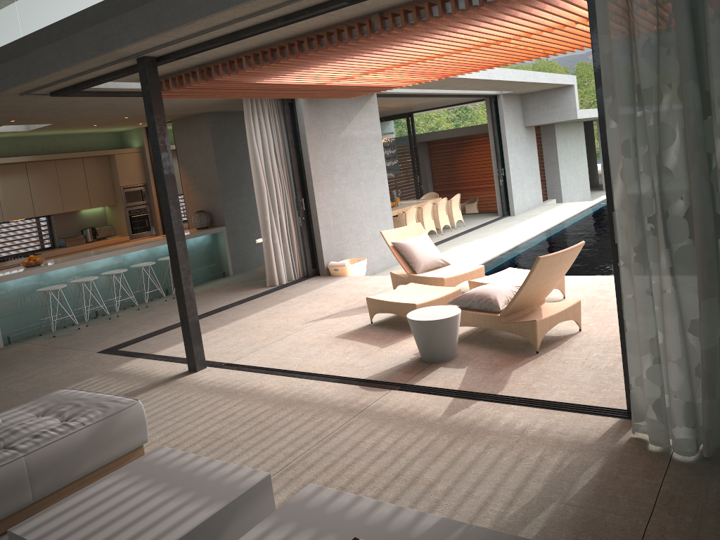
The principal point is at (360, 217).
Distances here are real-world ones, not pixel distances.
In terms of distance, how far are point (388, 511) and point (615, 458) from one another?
1416mm

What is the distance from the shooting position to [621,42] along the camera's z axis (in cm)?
321

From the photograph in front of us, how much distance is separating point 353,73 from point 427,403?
13.6 feet

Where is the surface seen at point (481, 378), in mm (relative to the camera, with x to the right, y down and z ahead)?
(936, 1241, 4797)

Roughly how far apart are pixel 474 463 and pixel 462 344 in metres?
2.18

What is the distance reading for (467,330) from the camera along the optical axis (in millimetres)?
6089

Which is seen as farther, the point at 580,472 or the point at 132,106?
the point at 132,106

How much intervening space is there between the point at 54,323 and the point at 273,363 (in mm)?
4489

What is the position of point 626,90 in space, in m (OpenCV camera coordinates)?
(1.38, -0.66, 3.21)

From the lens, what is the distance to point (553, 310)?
215 inches

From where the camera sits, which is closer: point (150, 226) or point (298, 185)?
point (298, 185)

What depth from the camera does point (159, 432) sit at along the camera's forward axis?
4.55m

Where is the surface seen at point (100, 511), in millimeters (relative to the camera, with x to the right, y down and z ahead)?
(-1274, 1441, 3048)

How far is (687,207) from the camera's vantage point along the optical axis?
3.25m

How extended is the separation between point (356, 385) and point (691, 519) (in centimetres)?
265

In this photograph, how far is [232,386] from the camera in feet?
17.5

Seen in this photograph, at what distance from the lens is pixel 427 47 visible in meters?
6.16

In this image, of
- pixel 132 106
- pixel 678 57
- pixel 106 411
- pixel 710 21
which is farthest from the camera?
pixel 132 106

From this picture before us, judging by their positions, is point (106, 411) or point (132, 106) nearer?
point (106, 411)

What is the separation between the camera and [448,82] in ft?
38.1

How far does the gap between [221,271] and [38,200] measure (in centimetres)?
336

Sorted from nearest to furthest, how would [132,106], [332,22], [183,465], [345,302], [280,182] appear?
[183,465] → [332,22] → [345,302] → [132,106] → [280,182]

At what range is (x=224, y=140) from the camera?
1129 cm
